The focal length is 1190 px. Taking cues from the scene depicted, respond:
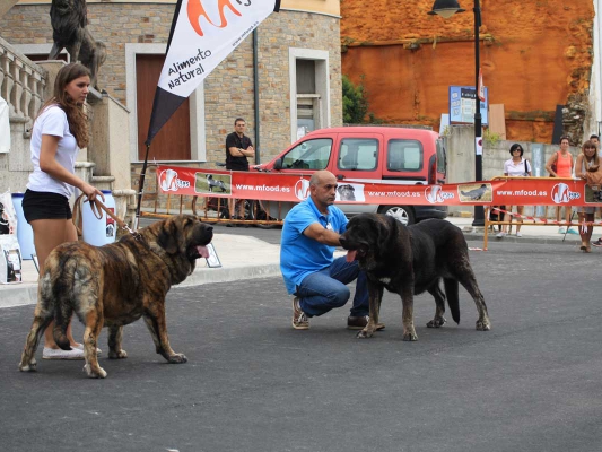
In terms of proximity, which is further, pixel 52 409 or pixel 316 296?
pixel 316 296

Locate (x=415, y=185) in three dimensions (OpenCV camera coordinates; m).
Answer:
(2.06, -0.73, 21.61)

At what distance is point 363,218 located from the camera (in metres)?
9.51

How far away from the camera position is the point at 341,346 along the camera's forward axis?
31.3 ft

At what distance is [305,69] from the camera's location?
31.4 meters

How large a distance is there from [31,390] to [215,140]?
71.7 ft

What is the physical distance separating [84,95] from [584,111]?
3290cm

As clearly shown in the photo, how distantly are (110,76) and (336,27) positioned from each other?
6.66 metres

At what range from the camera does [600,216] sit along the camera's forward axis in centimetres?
2180

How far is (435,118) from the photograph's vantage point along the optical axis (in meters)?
41.0

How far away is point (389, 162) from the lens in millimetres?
22657

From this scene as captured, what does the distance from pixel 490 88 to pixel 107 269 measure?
34157 millimetres

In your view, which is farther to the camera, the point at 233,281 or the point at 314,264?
the point at 233,281

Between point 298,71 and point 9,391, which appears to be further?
point 298,71

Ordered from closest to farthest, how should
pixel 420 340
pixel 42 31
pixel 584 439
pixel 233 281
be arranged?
pixel 584 439
pixel 420 340
pixel 233 281
pixel 42 31

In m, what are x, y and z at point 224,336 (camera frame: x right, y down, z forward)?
(-0.65, 0.93, 10.10)

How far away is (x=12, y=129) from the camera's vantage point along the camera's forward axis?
54.6 feet

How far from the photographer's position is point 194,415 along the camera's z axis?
6.86 meters

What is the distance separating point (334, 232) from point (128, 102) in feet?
62.0

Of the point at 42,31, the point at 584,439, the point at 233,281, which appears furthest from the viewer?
the point at 42,31

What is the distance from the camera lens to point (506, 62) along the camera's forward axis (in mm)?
40658

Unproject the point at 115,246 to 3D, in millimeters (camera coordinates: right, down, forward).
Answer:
(-1301, 147, 8371)

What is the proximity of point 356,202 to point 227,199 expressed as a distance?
3614 millimetres
